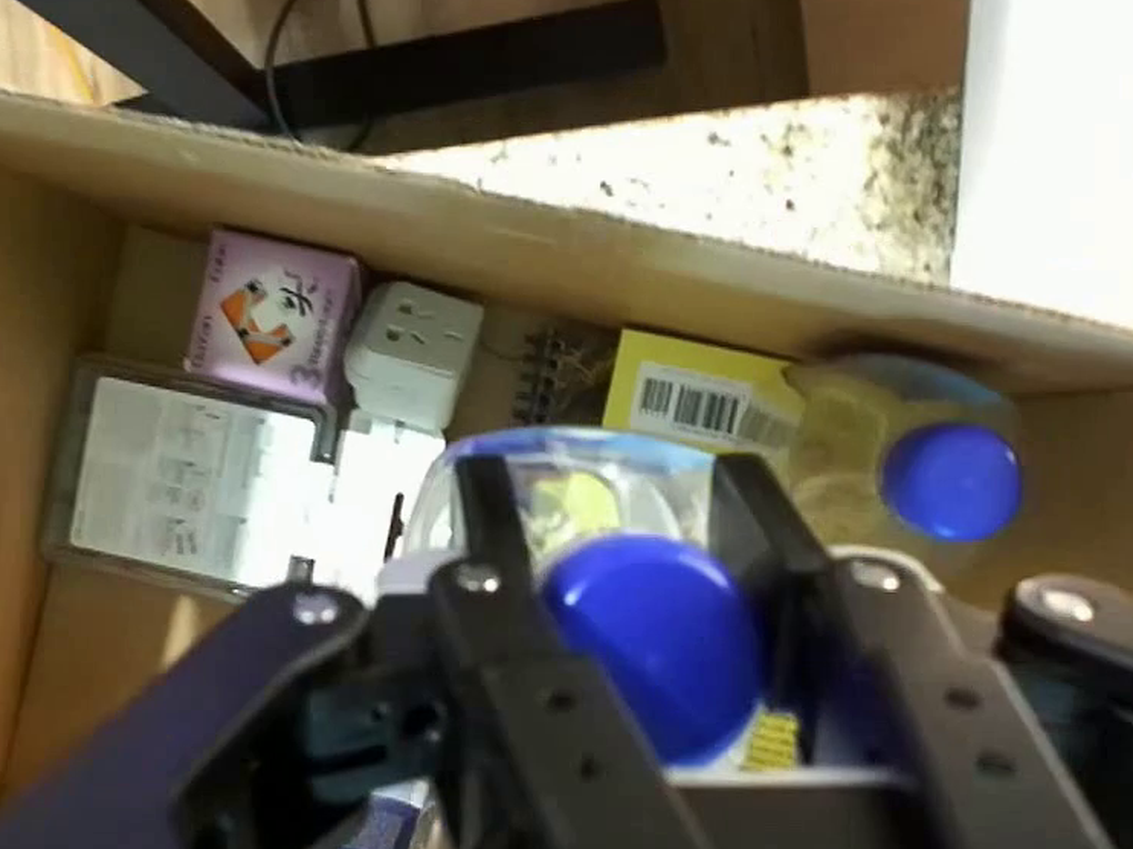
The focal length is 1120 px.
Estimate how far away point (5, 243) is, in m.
0.420
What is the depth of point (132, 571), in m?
0.510
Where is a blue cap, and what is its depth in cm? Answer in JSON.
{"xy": [645, 599], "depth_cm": 14.0}
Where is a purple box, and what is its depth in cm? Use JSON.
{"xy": [284, 289], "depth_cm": 45.6}
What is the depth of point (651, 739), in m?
0.136
